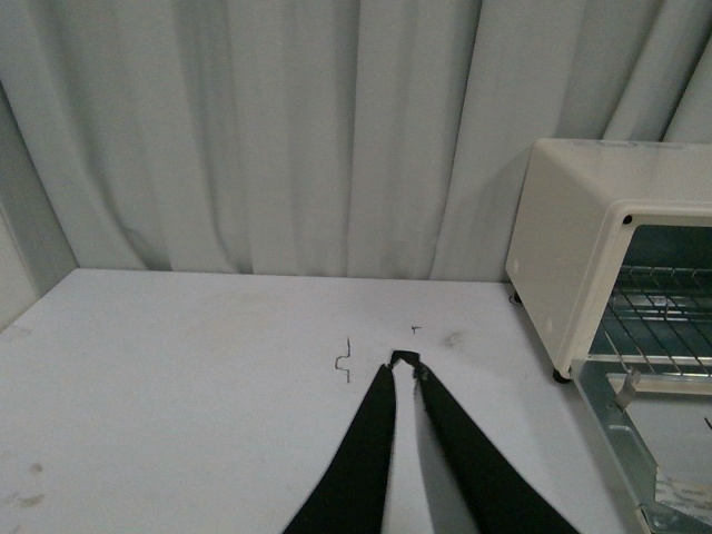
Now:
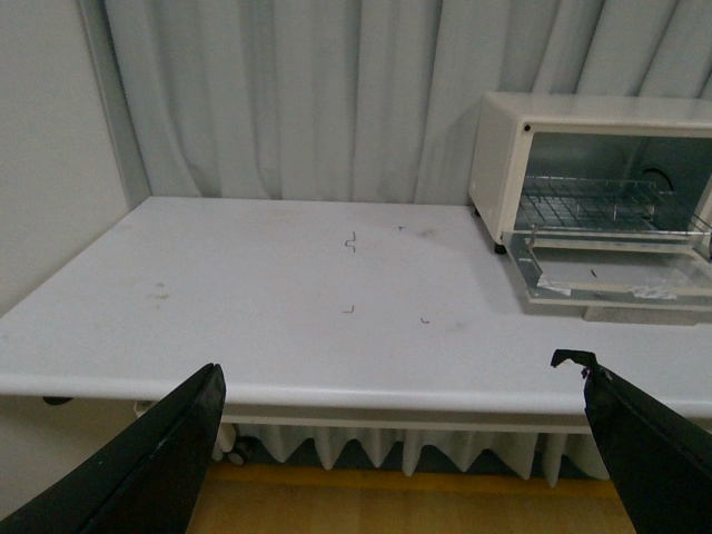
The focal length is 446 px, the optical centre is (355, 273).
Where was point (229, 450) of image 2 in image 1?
hidden
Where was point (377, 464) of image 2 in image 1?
hidden
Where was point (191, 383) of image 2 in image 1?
on the gripper
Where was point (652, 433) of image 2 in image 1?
on the gripper
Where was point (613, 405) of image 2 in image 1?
on the gripper
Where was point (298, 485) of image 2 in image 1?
hidden
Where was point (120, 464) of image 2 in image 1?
on the gripper
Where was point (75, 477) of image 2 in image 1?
on the gripper
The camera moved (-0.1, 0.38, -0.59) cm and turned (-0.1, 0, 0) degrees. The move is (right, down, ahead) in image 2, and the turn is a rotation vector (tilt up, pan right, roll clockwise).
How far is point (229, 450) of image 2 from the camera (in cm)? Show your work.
Match in image 1: hidden, so can't triangulate
Depth by eye ≈ 97.6 cm
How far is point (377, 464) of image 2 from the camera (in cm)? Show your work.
Match in image 1: hidden, so can't triangulate
Depth by eye ≈ 94.9 cm
